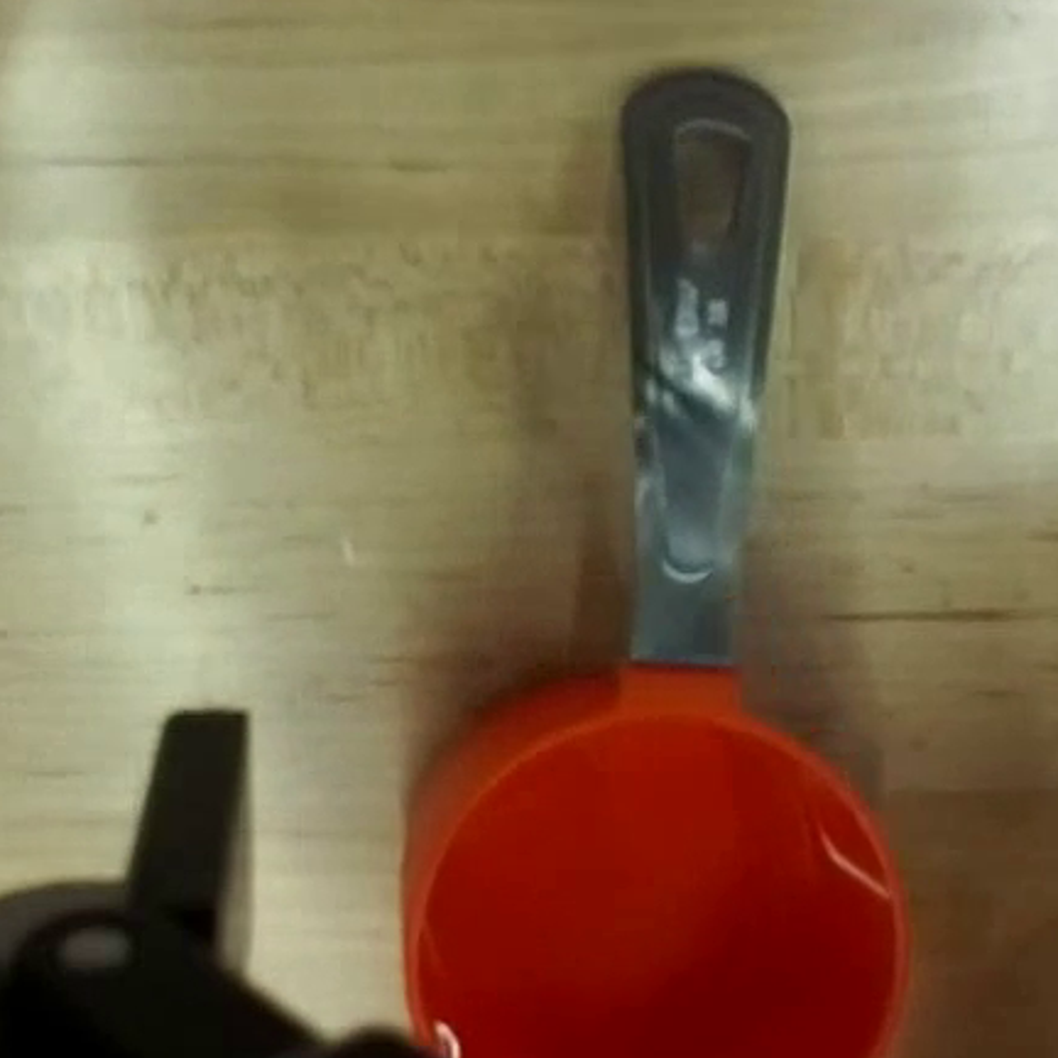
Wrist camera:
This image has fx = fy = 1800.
Input: Is the handle at (706, 126) narrow enough to grasp if the fingers open to 3 centimeters? Answer in JSON.
Output: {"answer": true}
Input: Looking at the picture, is the handle at (706, 126) down or up from the red plastic cup at (652, 880)? Just say which. Answer in JSON.
Output: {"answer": "up"}
Input: Should the handle at (706, 126) go left or right if it is to be horizontally centred in this photo? Answer in JSON.
Output: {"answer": "left"}
